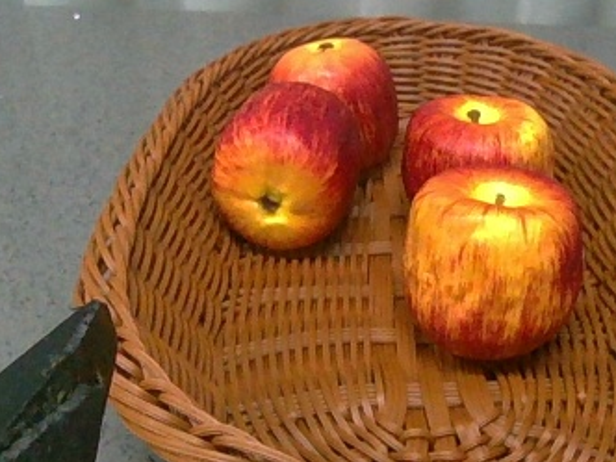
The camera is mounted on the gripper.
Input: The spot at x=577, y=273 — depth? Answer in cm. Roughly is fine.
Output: Maybe 26 cm.
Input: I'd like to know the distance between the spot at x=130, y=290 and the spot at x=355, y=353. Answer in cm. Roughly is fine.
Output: Looks like 9 cm.
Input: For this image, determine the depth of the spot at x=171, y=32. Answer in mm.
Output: It's about 626 mm away.
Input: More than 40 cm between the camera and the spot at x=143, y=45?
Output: yep
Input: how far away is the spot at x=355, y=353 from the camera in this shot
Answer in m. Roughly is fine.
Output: Somewhere near 0.30 m.
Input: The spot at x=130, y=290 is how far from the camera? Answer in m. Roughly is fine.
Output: The spot at x=130, y=290 sits about 0.25 m away.
